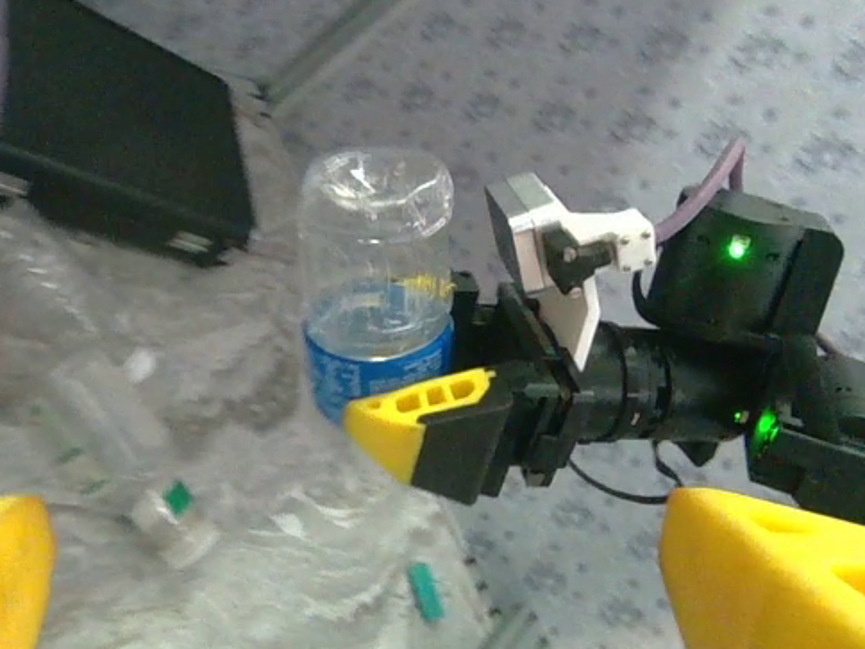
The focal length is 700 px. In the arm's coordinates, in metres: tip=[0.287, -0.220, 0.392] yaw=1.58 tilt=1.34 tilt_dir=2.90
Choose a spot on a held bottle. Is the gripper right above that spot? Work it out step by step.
Held bottle: at (379, 286)
Spot straight below the gripper: below the image
Error right in the image ≈ 0.093 m
Error up in the image ≈ 0.159 m
Image right, in the arm's axes = (cos(yaw), sin(yaw)) = (cos(1.58), sin(1.58)) = (-0.009, 1.000)
Image up, in the arm's axes = (-sin(yaw), cos(yaw)) = (-1.000, -0.009)
Move = error right · image right + error up · image up = 0.093 · (-0.009, 1.000) + 0.159 · (-1.000, -0.009) = (-0.160, 0.092) m
New position = tip + move = (0.287, -0.220) + (-0.160, 0.092) = (0.127, -0.128) m
Length of the move = √((-0.160)² + 0.092²) = 0.185 m
Lined up (within 0.02 m)? 0.185 ≥ 0.02, so no
